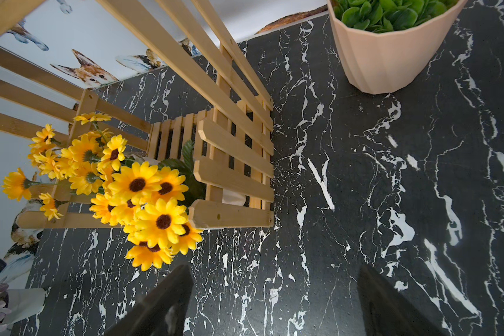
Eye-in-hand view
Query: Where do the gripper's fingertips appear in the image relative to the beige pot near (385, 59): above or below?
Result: below
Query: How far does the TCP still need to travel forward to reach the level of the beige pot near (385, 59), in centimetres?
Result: 17.6 cm
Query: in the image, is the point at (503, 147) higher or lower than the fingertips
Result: higher
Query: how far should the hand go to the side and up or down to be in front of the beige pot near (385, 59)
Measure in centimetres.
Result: right 11.9 cm, then up 8.5 cm
